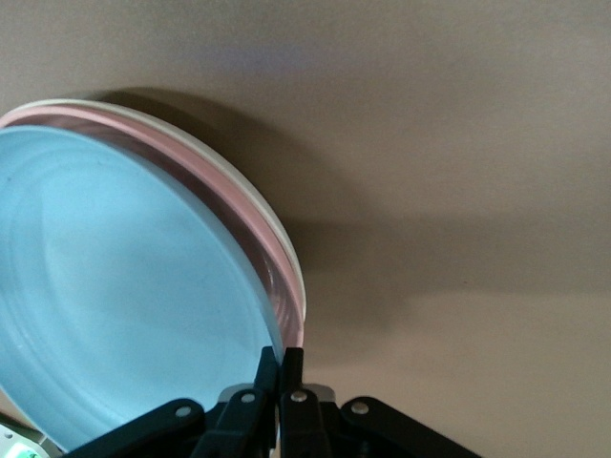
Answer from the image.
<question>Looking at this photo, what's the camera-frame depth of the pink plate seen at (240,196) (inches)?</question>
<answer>Roughly 5.9 in.</answer>
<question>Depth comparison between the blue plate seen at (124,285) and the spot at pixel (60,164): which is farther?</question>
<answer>The blue plate seen at (124,285).</answer>
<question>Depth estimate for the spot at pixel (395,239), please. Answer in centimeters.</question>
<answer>Roughly 18.6 cm.</answer>
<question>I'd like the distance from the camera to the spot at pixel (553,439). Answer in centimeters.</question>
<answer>Roughly 24.0 cm.</answer>
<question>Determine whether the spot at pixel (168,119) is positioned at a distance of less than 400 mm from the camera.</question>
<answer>Yep.</answer>
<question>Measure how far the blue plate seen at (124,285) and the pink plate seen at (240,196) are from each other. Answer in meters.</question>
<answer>Roughly 0.098 m.</answer>
